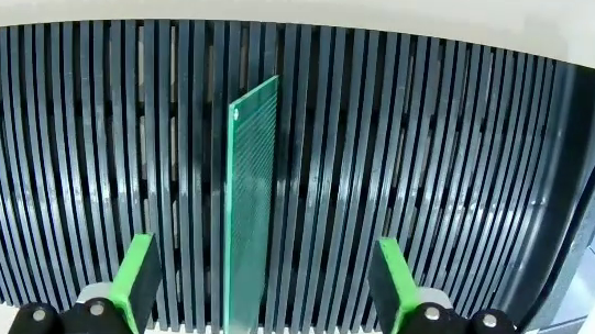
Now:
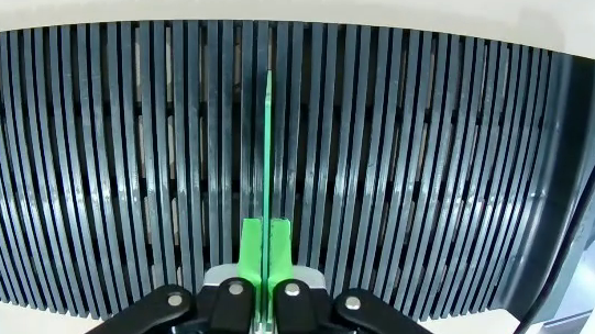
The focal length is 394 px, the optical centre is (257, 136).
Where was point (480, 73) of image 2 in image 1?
[485, 80]
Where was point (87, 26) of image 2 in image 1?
[90, 24]
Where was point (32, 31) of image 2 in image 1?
[33, 27]
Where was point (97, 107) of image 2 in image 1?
[98, 106]
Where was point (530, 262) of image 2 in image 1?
[529, 268]
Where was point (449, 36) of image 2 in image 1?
[456, 43]
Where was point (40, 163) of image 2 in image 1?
[38, 162]
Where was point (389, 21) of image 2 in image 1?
[397, 26]
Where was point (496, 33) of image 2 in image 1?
[502, 41]
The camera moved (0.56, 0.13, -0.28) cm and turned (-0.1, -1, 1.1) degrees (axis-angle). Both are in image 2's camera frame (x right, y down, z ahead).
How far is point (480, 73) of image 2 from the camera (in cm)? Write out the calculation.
In image 1: (485, 80)
Lens distortion: too large to triangulate
Estimated depth ≈ 18.0 cm
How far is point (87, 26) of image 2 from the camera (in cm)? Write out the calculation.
In image 1: (90, 24)
Lens distortion: too large to triangulate
Estimated depth ≈ 17.4 cm
